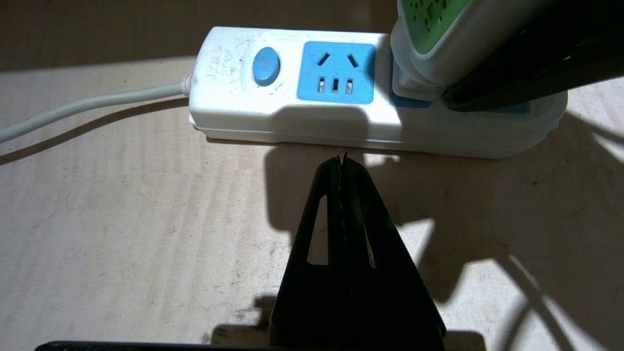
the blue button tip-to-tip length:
0.018 m
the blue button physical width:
0.013 m
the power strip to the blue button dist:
0.025 m
